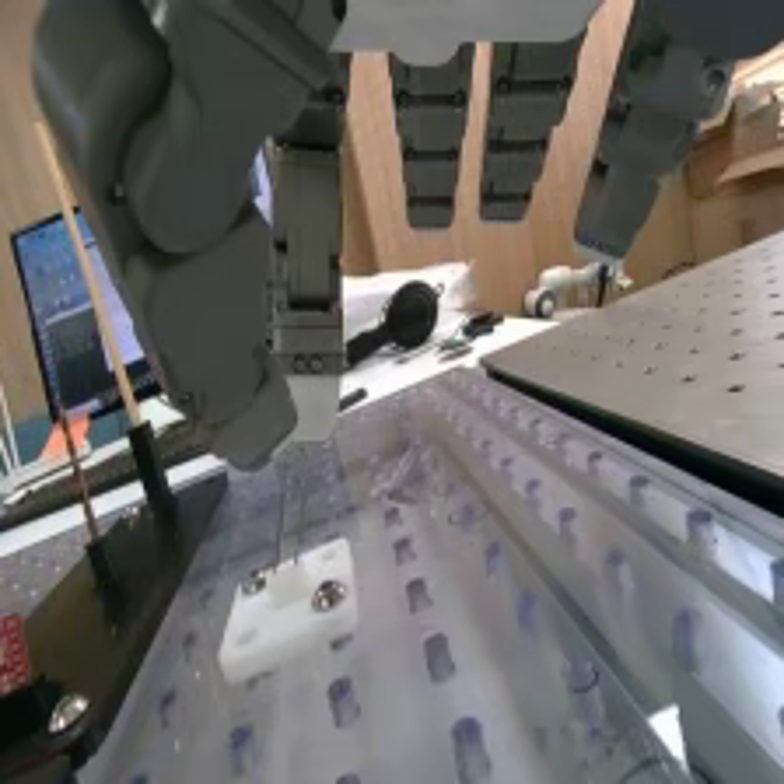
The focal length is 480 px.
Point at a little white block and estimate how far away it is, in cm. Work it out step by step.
Location: (292, 614)
Edges: (220, 637), (353, 584)
Size in pixels = √((353 - 220)² + (637 - 584)²) = 143 px
True size ≈ 4.1 cm
Distance from the camera = focal length · true size / size in pixels = 480 · 4.1 / 143 = 13.8 cm
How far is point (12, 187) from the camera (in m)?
2.455
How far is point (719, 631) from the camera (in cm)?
9.6
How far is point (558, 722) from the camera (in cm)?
9.1
